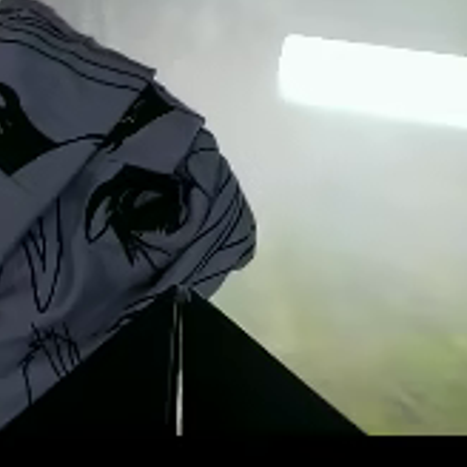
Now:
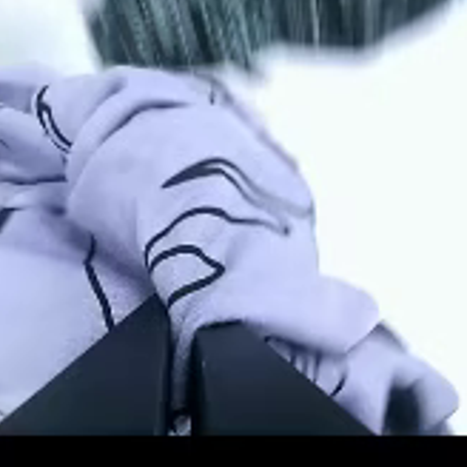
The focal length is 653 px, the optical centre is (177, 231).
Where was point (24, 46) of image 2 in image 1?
out of view
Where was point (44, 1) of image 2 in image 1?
out of view
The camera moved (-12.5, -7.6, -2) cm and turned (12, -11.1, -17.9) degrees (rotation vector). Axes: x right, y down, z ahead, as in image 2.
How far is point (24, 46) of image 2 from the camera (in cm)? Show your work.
Same point in image 1: out of view, so can't triangulate
Depth ≈ 71.4 cm
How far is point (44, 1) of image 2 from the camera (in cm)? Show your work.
Same point in image 1: out of view, so can't triangulate
Depth ≈ 73.3 cm
